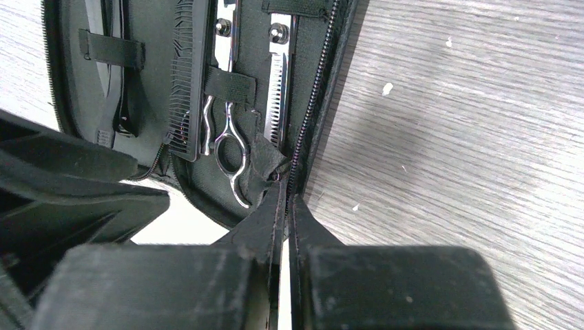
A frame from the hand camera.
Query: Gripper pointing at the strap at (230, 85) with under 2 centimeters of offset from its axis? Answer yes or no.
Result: No.
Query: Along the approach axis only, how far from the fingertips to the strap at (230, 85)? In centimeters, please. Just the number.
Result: 5.5
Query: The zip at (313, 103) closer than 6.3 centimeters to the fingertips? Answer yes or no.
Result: Yes.
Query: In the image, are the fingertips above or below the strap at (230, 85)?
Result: Below.
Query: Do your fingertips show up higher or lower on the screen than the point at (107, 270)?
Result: Higher.
